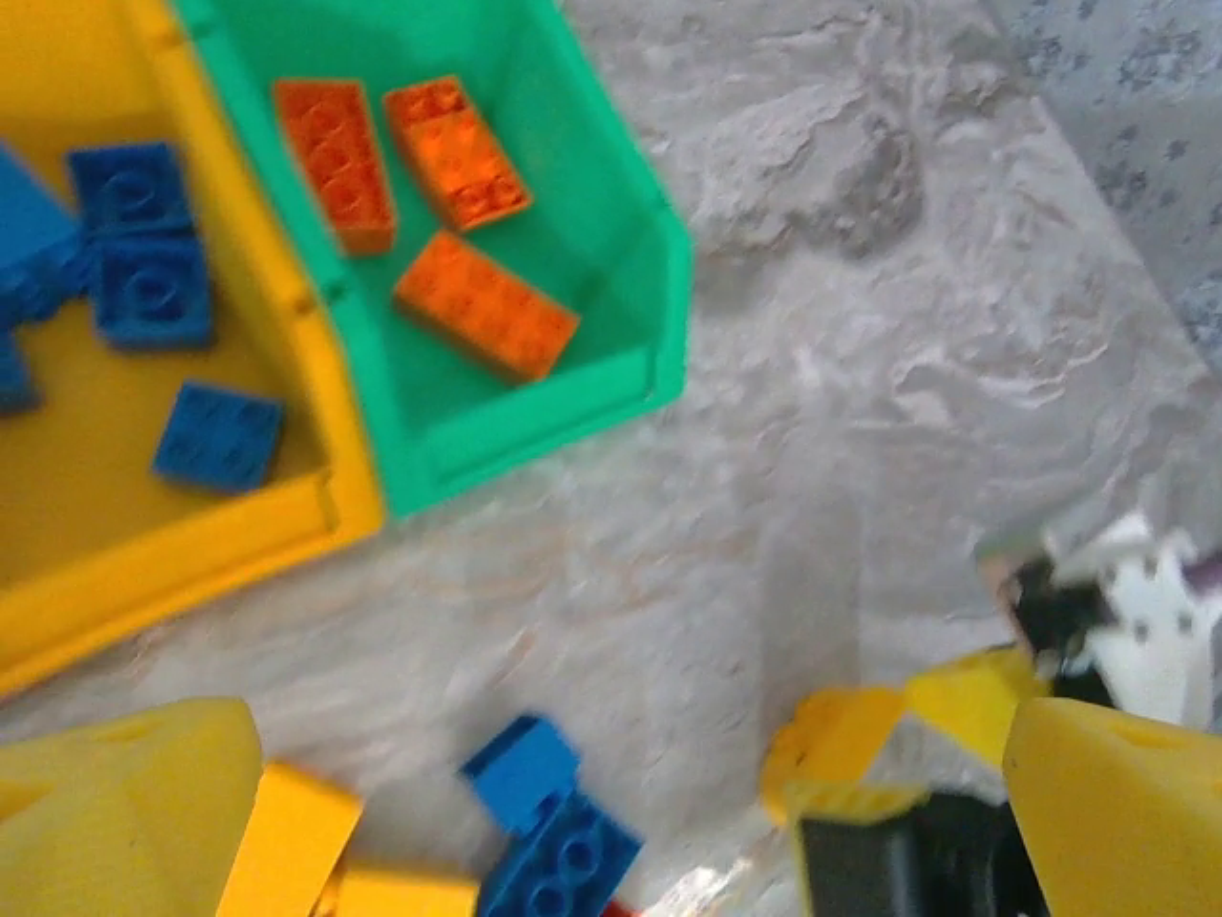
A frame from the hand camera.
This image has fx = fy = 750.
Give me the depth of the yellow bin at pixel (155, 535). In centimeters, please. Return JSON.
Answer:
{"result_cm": 20.4}
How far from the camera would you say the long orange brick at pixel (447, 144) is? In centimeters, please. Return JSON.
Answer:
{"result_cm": 29.6}
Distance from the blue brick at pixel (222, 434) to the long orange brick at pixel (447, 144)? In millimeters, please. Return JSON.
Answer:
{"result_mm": 143}
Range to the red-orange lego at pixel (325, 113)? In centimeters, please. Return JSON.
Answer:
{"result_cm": 27.9}
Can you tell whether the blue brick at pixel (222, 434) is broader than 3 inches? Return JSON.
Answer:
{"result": false}
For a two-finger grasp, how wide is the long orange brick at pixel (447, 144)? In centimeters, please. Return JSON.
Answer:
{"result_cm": 3.6}
